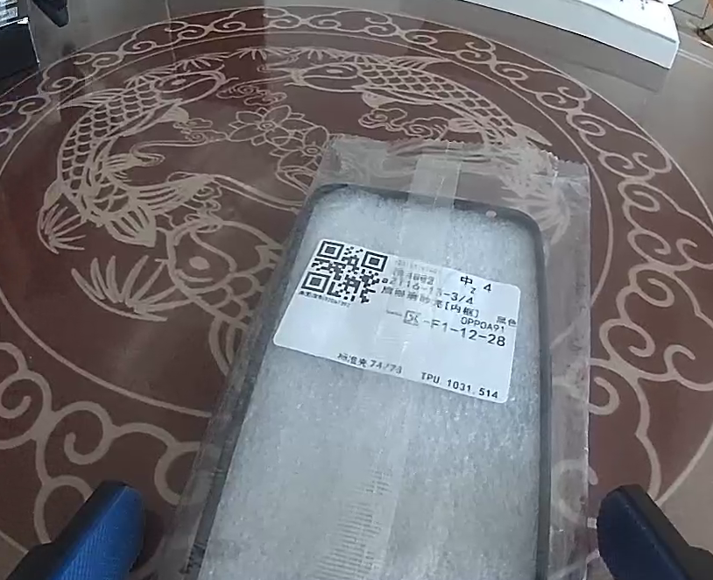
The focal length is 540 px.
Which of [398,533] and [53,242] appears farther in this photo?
[53,242]

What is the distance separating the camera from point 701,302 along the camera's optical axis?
16.3cm

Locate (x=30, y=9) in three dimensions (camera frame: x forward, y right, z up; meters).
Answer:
(0.353, -0.276, 0.245)

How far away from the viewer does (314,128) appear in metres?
0.216

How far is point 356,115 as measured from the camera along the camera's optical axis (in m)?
0.224

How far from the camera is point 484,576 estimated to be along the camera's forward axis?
97 mm

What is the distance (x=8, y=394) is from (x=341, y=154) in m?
0.137

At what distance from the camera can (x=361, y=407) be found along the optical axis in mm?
121

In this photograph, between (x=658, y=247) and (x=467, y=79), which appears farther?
(x=467, y=79)

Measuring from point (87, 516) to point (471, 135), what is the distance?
197 millimetres

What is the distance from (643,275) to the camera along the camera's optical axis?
170mm

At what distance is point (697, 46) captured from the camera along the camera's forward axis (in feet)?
1.194

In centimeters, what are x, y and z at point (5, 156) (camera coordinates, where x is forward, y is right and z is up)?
(20.5, -16.0, 6.4)

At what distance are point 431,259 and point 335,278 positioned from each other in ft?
0.092

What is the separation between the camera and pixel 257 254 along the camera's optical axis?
0.167 m

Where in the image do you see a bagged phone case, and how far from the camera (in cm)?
(377, 502), 10.7 cm

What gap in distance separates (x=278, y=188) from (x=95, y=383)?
0.303 feet

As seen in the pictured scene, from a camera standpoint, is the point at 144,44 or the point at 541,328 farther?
the point at 144,44
